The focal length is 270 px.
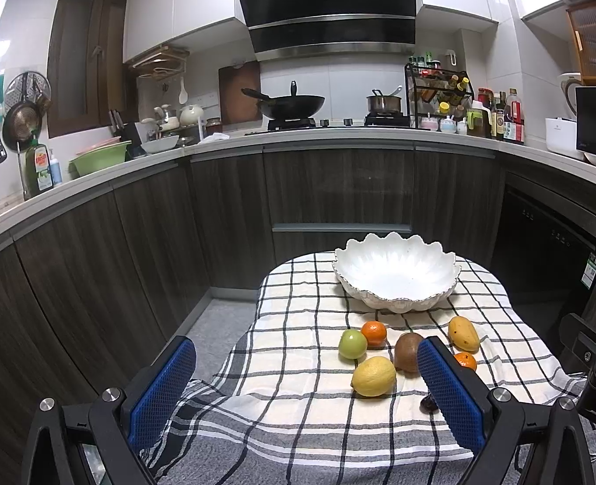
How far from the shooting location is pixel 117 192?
2.426 ft

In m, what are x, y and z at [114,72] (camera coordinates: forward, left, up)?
(1.117, 1.130, 1.072)

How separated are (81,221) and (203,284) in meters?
0.786

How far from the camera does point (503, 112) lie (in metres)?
0.827

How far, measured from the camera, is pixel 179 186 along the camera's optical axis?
109.2 centimetres

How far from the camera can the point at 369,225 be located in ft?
3.523

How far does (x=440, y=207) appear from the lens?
0.974 metres

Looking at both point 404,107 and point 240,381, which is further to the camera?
point 404,107

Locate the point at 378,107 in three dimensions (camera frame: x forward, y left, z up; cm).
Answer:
(108.8, -36.0, 62.5)

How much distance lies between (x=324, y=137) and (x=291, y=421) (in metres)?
0.906

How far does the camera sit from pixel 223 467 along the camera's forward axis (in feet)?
0.673

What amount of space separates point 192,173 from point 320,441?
3.749ft

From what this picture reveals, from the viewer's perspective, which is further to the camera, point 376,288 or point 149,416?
point 376,288

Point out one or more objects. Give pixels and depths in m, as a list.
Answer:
- checked cloth (291,424): 0.296 m

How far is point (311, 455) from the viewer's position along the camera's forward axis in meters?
0.249

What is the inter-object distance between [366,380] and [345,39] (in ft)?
4.831

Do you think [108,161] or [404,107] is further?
[404,107]

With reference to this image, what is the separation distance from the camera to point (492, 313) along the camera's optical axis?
44.1cm
